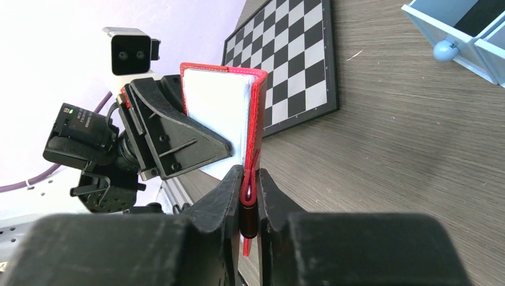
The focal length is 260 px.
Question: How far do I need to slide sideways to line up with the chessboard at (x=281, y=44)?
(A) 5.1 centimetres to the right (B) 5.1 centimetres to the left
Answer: A

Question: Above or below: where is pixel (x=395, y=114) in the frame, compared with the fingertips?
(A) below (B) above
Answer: B

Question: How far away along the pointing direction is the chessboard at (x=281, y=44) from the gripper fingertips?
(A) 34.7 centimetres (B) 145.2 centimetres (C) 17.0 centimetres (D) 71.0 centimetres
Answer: A

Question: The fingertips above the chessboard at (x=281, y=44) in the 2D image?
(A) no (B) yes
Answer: A

